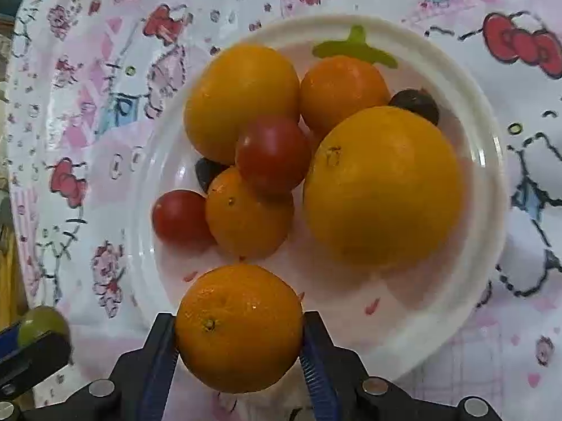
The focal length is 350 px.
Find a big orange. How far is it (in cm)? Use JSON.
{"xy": [240, 315], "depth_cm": 10.2}
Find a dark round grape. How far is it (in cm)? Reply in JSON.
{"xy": [419, 102], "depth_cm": 12.0}
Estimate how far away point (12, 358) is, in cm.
12.3
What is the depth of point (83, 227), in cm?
25.1
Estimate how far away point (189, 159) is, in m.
0.208
